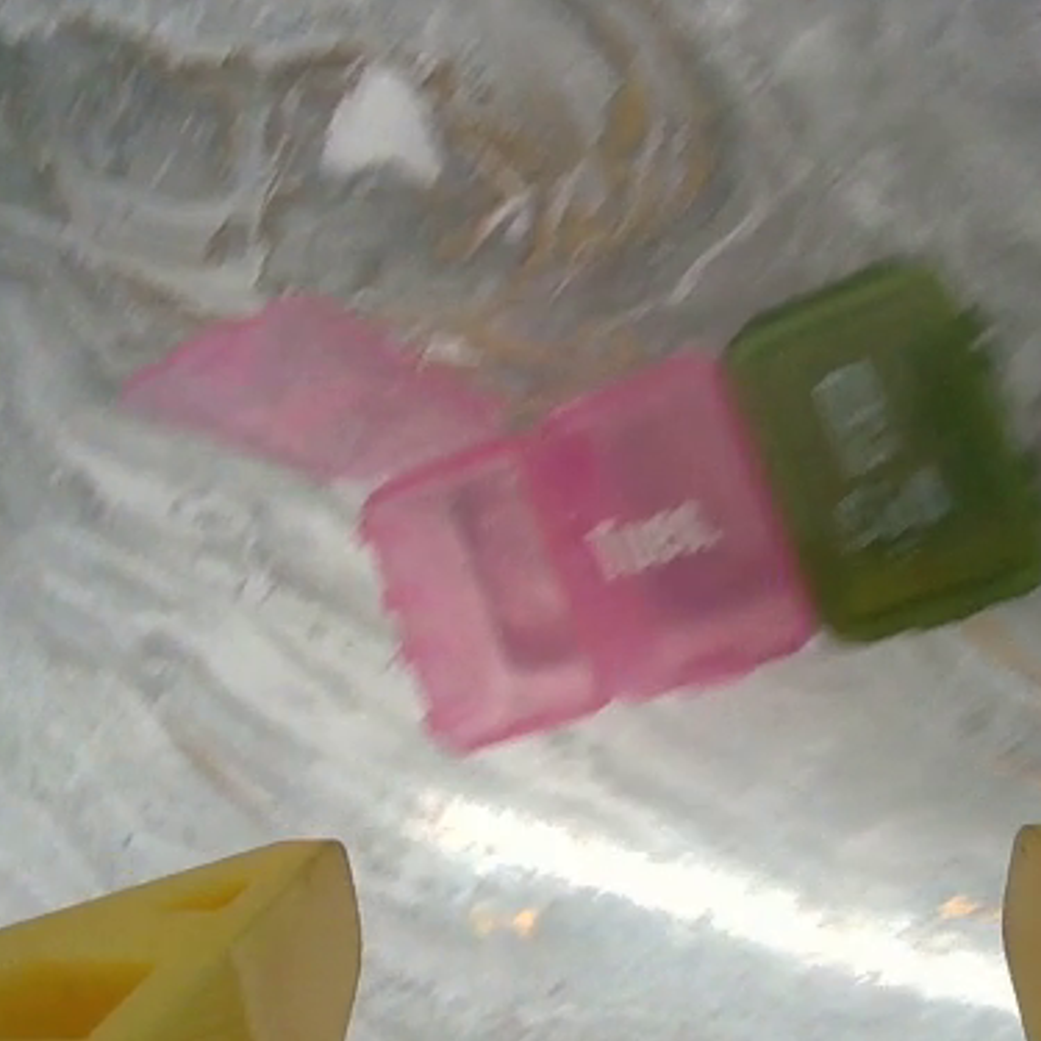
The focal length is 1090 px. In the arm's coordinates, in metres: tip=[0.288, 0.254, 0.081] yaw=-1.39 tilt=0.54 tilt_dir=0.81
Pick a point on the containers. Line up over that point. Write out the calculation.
Containers: pixel (712, 528)
Spot straight below the gripper: (830, 717)
Error right in the image ≈ -0.010 m
Error up in the image ≈ 0.028 m
Image right, in the arm's axes = (cos(yaw), sin(yaw)) = (cos(-1.39), sin(-1.39)) = (0.180, -0.984)
Image up, in the arm's axes = (-sin(yaw), cos(yaw)) = (0.984, 0.180)
Move = error right * image right + error up * image up = -0.010 * (0.180, -0.984) + 0.028 * (0.984, 0.180) = (0.026, 0.015) m
Goal = tip + move = (0.288, 0.254) + (0.026, 0.015) = (0.314, 0.269) m
Distance to move = sqrt(0.026^2 + 0.015^2) = 0.030 m
Lined up before the move (within 0.02 m)? 0.030 >= 0.02, so no
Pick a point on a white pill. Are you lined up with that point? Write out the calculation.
White pill: pixel (381, 129)
Spot straight below the gripper: (830, 717)
Error right in the image ≈ -0.069 m
Error up in the image ≈ 0.090 m
Image right, in the arm's axes = (cos(yaw), sin(yaw)) = (cos(-1.39), sin(-1.39)) = (0.180, -0.984)
Image up, in the arm's axes = (-sin(yaw), cos(yaw)) = (0.984, 0.180)
Move = error right * image right + error up * image up = -0.069 * (0.180, -0.984) + 0.090 * (0.984, 0.180) = (0.076, 0.084) m
Goal = tip + move = (0.288, 0.254) + (0.076, 0.084) = (0.364, 0.338) m
Distance to move = sqrt(0.076^2 + 0.084^2) = 0.113 m
Lined up (within 0.02 m)? 0.113 >= 0.02, so no
